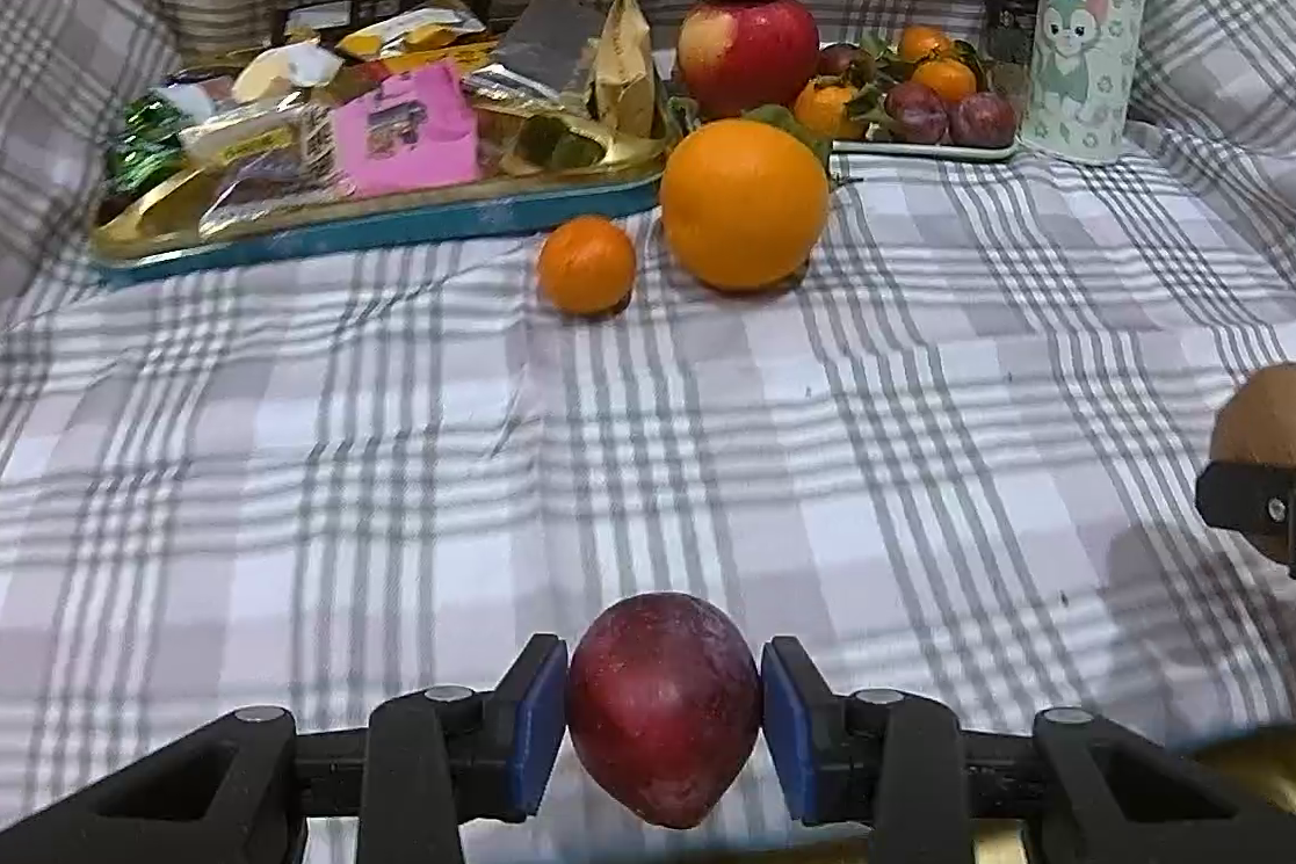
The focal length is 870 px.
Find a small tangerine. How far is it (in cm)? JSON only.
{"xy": [589, 264], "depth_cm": 33.2}
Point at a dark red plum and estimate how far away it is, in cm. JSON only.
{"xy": [665, 720], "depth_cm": 13.3}
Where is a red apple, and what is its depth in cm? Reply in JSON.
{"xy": [746, 53], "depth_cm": 40.3}
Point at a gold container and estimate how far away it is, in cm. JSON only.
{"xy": [1291, 772], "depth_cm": 21.5}
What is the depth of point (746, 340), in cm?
34.2
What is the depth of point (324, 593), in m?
0.259
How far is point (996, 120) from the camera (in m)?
0.419
